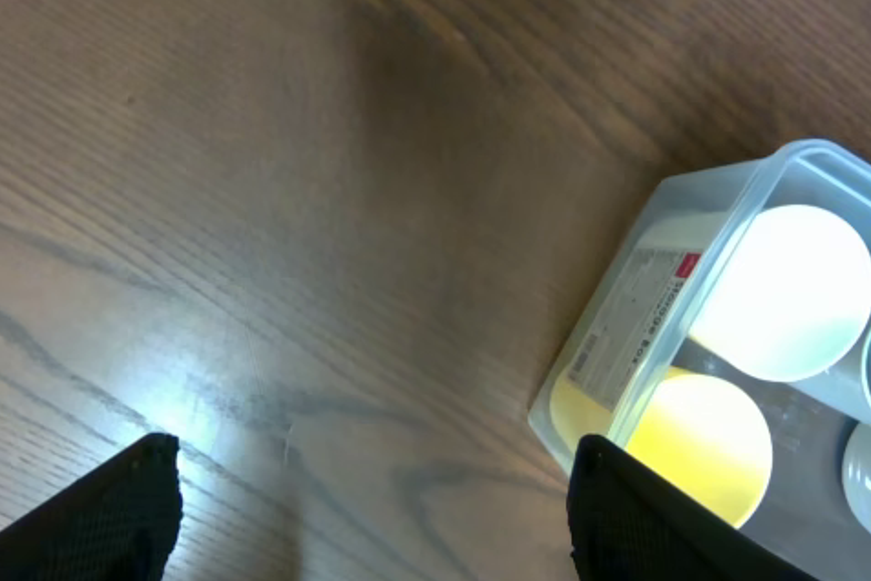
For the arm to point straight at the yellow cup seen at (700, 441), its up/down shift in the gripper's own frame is 11.2 centimetres down.
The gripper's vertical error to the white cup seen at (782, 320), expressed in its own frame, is 6.2 centimetres down.
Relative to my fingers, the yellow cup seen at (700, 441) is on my right.
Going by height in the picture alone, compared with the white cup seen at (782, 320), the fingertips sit lower.
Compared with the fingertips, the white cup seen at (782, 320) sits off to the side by 17.8 centimetres right.
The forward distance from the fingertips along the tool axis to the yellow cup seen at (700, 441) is 12.4 centimetres.
